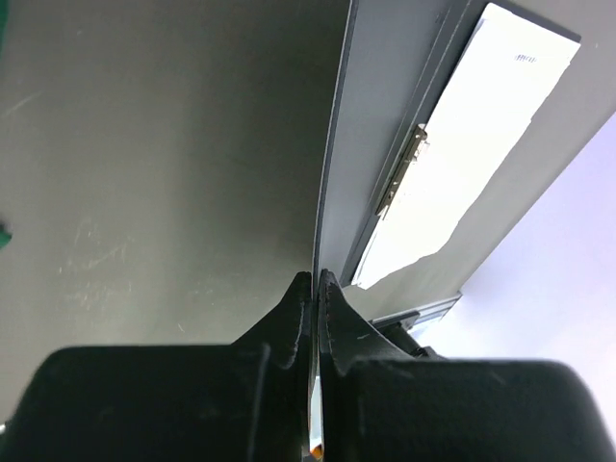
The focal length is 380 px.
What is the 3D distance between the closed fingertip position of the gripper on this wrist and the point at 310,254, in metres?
0.21

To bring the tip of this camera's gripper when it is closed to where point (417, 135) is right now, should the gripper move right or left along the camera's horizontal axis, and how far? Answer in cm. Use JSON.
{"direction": "right", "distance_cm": 9.1}

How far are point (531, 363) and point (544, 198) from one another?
878 mm

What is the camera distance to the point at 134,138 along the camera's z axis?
18.4cm

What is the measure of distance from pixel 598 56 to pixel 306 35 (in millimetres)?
456

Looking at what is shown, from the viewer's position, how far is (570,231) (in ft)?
2.46

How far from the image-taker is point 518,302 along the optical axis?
82.5cm

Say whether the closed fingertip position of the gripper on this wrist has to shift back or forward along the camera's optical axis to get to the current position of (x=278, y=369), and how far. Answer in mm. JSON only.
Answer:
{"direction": "back", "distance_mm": 107}

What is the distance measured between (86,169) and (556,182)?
840mm

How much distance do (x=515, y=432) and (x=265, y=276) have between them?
1.040 ft

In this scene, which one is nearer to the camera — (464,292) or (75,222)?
(75,222)

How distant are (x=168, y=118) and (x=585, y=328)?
0.87 meters

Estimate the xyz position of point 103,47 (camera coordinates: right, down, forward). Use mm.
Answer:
(-86, -76, 152)

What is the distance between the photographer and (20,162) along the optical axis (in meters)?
0.16

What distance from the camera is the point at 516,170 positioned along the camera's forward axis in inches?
22.26

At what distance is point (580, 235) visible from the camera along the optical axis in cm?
74.0

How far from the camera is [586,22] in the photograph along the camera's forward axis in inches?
15.12

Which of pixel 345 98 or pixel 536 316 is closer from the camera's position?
pixel 345 98

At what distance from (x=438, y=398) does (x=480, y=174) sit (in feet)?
1.65

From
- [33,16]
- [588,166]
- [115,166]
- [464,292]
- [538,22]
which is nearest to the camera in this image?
[33,16]

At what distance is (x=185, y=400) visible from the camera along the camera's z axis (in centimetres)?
3.1

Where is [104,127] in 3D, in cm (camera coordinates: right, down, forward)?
(-9.7, -4.8, 17.3)

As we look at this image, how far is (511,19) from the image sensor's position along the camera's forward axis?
0.30 meters

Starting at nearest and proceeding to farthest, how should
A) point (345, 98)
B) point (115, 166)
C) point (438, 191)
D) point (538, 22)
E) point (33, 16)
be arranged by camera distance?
1. point (33, 16)
2. point (115, 166)
3. point (345, 98)
4. point (538, 22)
5. point (438, 191)

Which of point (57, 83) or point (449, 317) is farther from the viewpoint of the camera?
point (449, 317)

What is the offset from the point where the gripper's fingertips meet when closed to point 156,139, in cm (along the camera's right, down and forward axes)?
(-8.1, -6.7, 4.2)

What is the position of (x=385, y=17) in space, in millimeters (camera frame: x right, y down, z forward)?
(44, -130, 227)
